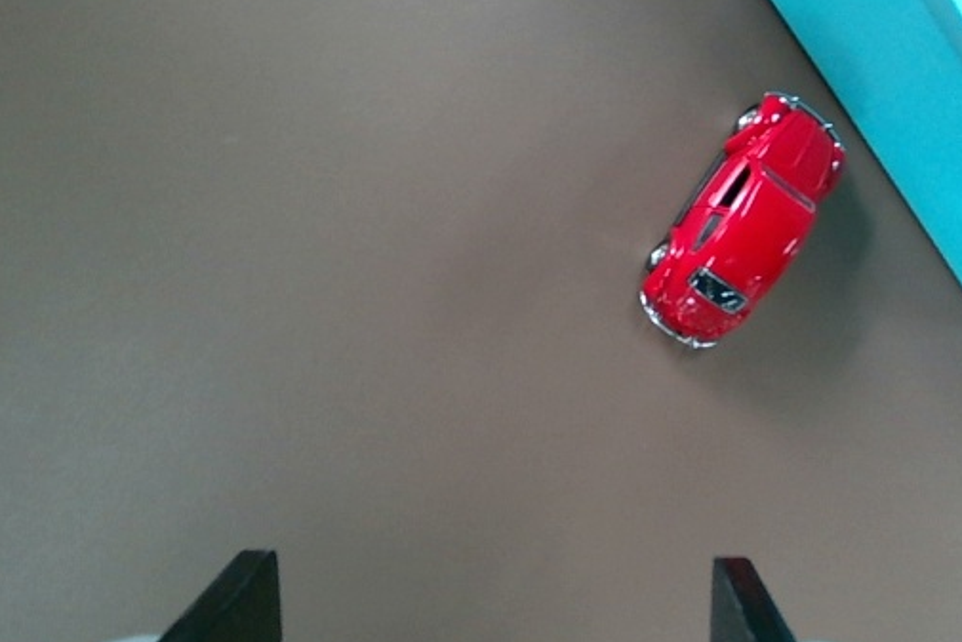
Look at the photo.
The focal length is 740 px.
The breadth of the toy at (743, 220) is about 0.041 m.
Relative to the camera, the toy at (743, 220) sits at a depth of 0.254 m.
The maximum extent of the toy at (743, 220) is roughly 0.093 m.
